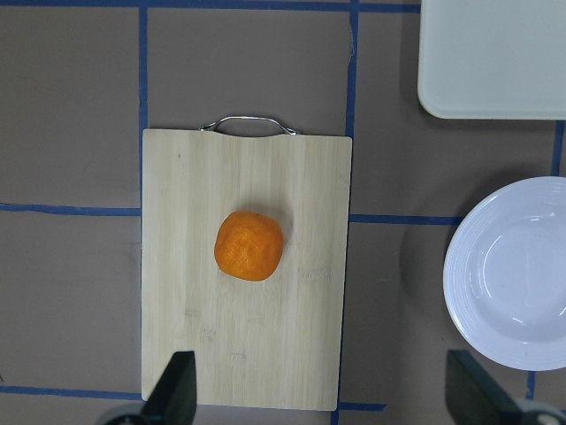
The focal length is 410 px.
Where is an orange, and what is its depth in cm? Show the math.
Pixel: (249, 245)
Endpoints: (240, 278), (258, 213)
Size in the image = sqrt((258 - 240)**2 + (278 - 213)**2) = 67 px
Actual size ~ 7.0 cm
Depth = focal length * actual size / size in the image = 410 * 7.0 / 67 = 42.8 cm
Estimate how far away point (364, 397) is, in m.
0.512
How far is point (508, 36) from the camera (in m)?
0.458
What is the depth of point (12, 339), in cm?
51.8
